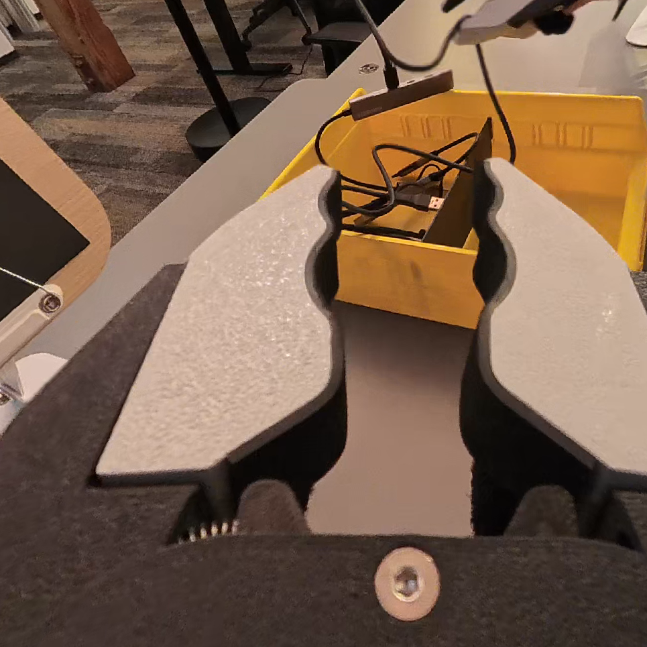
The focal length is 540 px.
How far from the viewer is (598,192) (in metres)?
0.469

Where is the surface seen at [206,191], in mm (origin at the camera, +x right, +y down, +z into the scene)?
(-135, -170, 673)

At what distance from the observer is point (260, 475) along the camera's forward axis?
0.073m

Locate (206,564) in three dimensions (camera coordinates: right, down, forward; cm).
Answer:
(-1.0, 2.1, 5.9)

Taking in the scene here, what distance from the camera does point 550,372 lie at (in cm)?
7.4

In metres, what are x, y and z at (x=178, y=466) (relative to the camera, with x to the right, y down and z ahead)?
(-0.015, 0.015, 0.071)

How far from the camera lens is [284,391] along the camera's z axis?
77mm

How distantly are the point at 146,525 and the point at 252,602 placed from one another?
0.017 metres

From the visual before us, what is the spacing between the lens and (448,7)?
0.389 metres

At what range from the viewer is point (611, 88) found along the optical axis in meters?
0.605

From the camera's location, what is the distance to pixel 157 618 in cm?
5.7

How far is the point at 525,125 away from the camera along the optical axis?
46.3 cm

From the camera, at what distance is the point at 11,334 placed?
0.359 m
